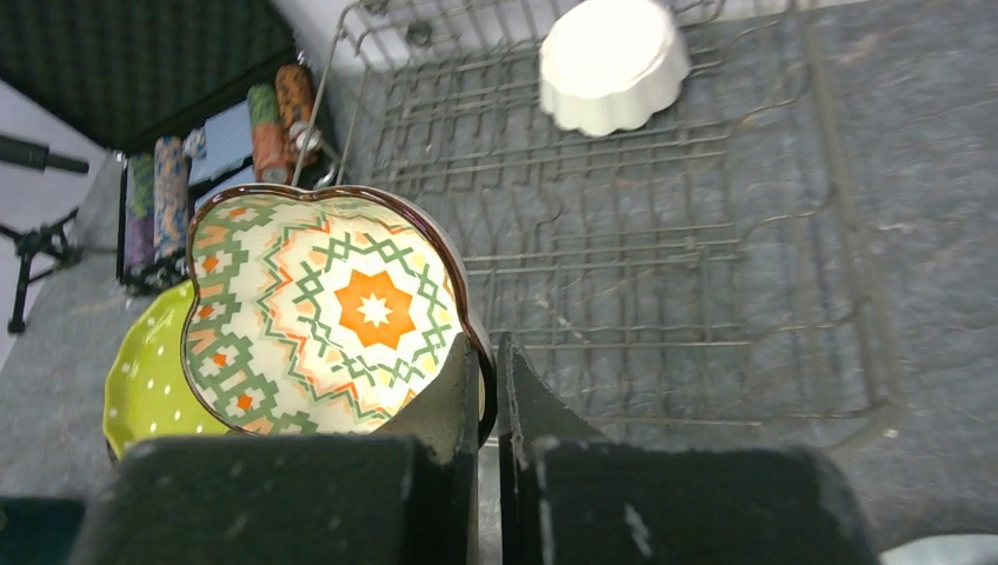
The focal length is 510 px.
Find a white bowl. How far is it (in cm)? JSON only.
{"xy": [614, 61], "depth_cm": 44.1}
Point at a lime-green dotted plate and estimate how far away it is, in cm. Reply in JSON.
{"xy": [154, 409], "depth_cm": 50.8}
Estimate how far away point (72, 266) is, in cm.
68.3
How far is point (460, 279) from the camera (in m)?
0.136
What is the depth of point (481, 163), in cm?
52.1
